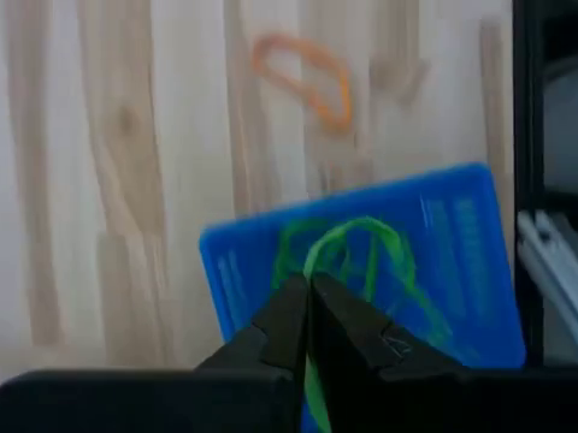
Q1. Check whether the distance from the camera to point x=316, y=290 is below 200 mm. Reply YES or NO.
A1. YES

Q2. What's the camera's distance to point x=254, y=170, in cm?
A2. 24.5 cm

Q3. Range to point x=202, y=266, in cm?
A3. 24.6 cm

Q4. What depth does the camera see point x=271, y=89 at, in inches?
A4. 9.6 in

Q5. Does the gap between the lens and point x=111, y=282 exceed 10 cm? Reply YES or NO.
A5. YES

